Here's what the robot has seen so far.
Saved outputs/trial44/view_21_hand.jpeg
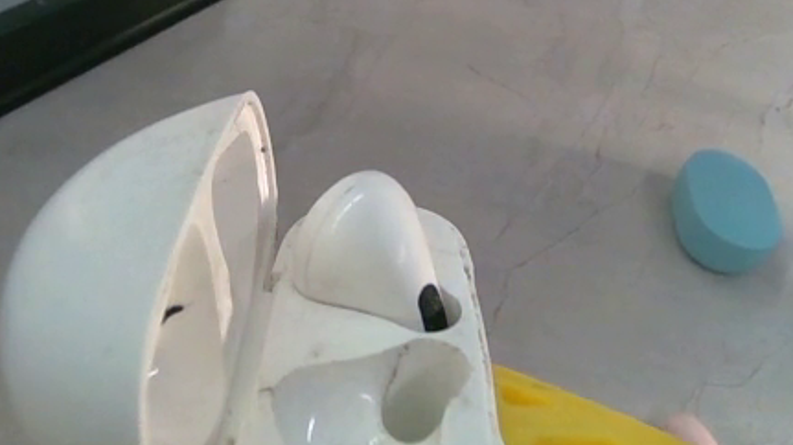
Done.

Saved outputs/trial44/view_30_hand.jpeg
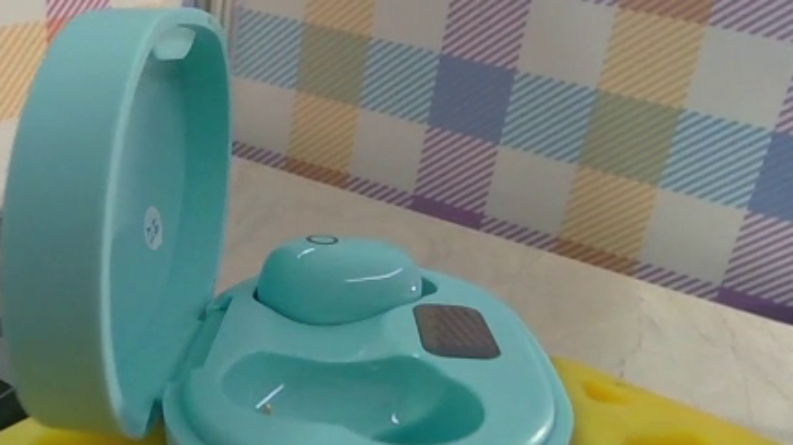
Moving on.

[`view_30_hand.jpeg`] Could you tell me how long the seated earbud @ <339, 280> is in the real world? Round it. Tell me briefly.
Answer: About 2 centimeters, I think.
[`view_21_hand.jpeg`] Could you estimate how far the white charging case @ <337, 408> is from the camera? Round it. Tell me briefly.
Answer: It's 6 centimeters away.
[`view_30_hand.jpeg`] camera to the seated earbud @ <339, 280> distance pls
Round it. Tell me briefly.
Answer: I'd estimate 9 centimeters.
